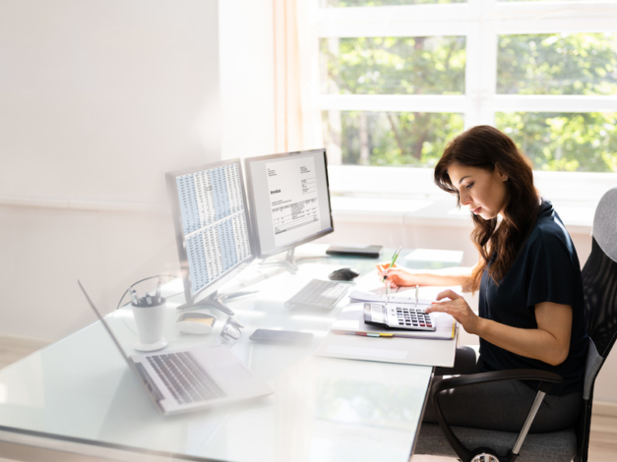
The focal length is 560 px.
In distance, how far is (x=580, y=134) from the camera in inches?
94.9

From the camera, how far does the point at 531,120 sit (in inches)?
96.5

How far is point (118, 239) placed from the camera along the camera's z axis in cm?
35

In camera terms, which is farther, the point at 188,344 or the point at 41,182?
the point at 188,344

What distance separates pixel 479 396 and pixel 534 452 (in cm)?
16

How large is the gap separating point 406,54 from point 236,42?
85 centimetres

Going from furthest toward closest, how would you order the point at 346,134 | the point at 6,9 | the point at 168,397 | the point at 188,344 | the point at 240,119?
the point at 346,134 > the point at 240,119 > the point at 188,344 > the point at 168,397 > the point at 6,9

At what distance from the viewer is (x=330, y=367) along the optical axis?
1.10m

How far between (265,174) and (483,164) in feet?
2.19

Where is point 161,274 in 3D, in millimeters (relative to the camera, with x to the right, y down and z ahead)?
(-104, 31, 400)

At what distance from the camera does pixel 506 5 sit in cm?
238

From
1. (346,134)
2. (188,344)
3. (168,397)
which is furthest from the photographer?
(346,134)

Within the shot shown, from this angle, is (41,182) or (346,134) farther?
(346,134)

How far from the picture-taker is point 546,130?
2.44m

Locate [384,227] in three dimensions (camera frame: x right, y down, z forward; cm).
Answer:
(32, -1, 236)

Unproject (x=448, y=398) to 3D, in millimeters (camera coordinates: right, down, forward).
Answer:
(313, 376, 1251)

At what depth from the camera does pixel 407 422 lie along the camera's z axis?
2.90 feet

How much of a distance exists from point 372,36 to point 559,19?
79 cm

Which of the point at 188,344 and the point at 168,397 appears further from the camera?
the point at 188,344

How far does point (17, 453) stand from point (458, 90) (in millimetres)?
2474

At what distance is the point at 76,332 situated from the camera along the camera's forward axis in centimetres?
36

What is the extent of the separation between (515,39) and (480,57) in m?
0.16

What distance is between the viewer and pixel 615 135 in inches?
93.6
